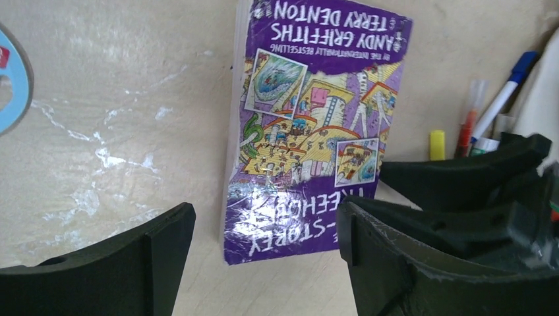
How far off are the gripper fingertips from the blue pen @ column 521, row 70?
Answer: 0.299 meters
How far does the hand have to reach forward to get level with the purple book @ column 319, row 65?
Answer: 0.098 meters
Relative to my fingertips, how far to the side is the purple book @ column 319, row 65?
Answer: 0.032 meters to the right
